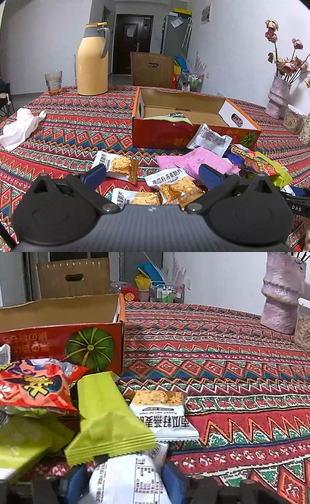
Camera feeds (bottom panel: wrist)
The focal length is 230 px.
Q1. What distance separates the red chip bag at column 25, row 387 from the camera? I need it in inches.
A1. 5.9 in.

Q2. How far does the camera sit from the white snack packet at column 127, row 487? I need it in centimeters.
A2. 10.8 cm.

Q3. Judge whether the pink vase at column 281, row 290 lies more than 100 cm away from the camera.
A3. No.

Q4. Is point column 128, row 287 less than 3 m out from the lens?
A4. Yes.

